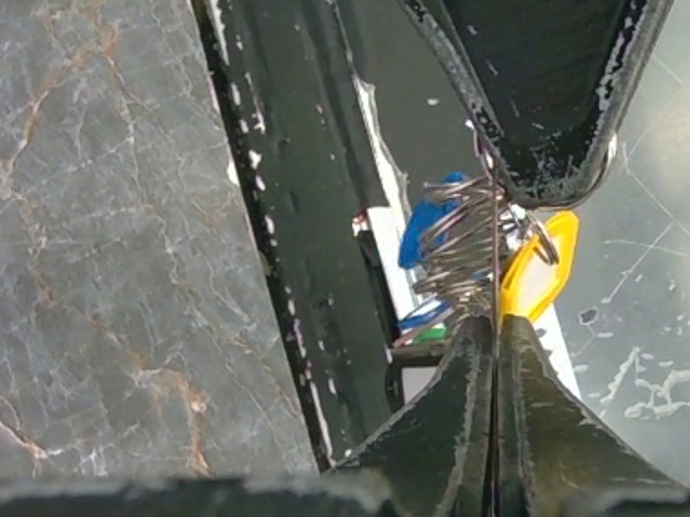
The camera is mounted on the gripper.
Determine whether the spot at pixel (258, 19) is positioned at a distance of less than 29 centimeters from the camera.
No
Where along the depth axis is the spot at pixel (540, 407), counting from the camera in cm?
9.5 centimeters
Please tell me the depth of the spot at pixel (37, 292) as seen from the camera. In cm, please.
37.7 centimeters
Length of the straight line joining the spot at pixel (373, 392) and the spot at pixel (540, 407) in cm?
28.9 centimeters
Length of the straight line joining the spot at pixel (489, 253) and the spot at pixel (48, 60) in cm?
30.8 centimeters
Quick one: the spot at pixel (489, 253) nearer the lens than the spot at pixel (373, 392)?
Yes
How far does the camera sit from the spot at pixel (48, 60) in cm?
39.2 centimeters
